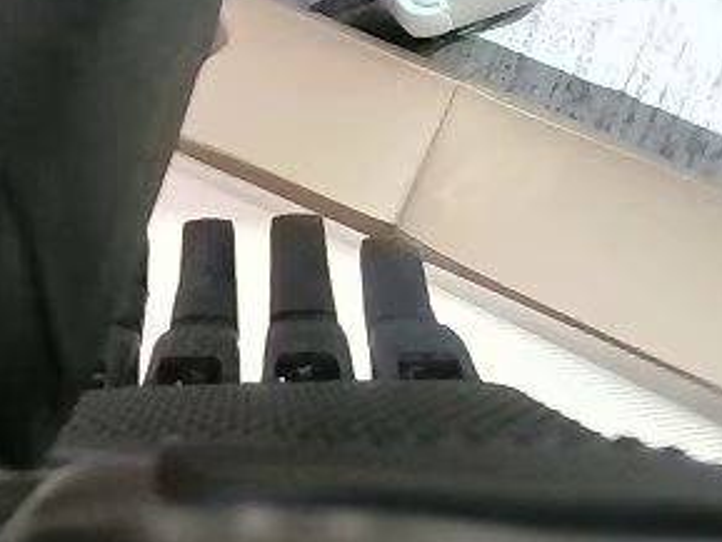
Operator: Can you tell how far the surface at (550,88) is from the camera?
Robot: About 21.2 inches.
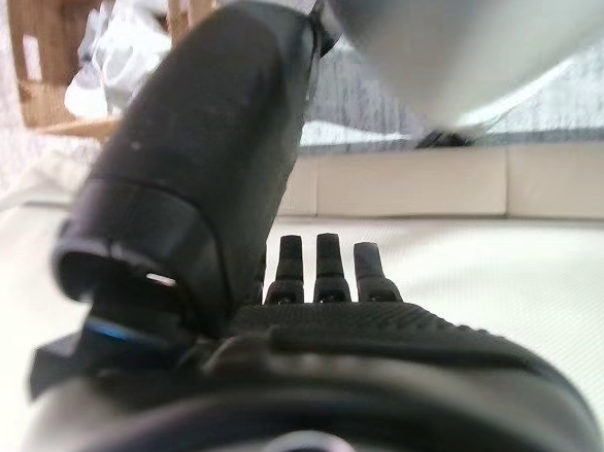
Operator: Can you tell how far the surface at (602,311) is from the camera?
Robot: About 8.7 inches.
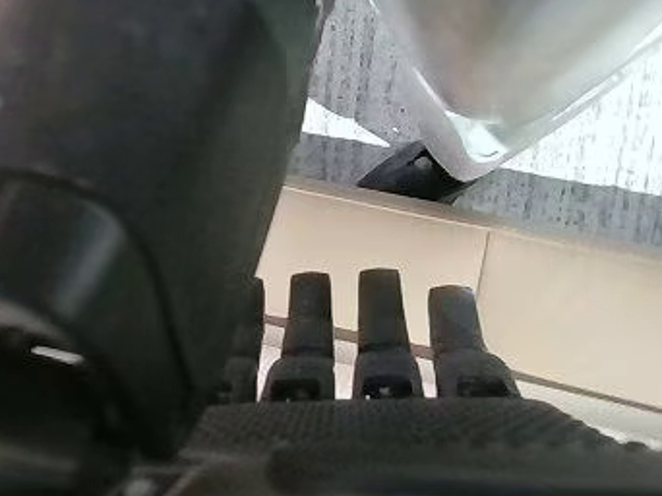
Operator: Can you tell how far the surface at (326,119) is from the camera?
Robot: About 23.4 inches.
